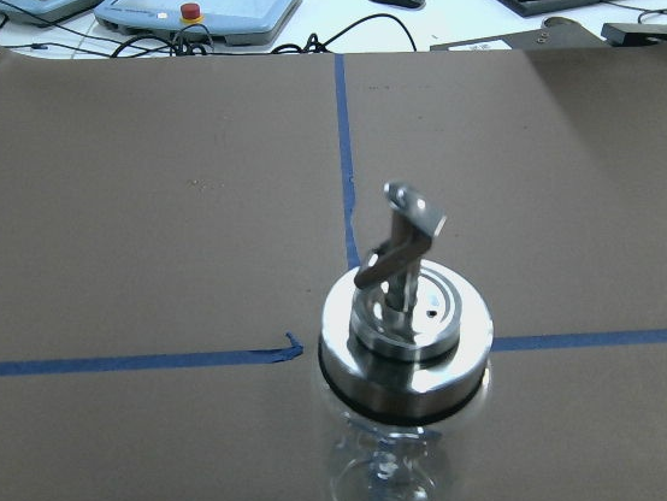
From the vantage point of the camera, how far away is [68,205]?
453 millimetres

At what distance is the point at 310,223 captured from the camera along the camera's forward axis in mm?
436

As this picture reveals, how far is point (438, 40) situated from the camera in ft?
2.858

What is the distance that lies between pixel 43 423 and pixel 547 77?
56.0cm

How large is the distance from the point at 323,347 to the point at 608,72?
0.574 meters

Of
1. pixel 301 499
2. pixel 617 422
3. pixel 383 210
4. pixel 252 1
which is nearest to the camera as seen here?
pixel 301 499

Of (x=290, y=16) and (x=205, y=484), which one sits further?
(x=290, y=16)

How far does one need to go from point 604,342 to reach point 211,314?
25.8 centimetres

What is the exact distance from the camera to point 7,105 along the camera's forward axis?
55.6cm

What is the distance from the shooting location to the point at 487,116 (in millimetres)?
544

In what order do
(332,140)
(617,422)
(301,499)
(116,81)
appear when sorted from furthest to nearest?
1. (116,81)
2. (332,140)
3. (617,422)
4. (301,499)

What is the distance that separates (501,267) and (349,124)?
0.216 meters

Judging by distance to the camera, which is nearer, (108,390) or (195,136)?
(108,390)

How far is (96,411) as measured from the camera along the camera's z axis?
0.325 metres

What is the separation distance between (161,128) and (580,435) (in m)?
0.432

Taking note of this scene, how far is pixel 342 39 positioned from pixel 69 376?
0.692m

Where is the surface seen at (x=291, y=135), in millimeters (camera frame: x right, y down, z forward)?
(-39, -108, 521)

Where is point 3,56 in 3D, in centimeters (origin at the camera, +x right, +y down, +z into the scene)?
(-35.7, -21.1, 60.9)

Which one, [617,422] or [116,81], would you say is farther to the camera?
[116,81]

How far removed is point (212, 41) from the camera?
0.831m

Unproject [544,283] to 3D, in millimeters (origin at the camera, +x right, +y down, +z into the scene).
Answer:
(150, 24, 391)

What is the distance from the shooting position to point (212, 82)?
58.8 centimetres

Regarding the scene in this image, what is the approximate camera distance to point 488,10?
95.0 centimetres
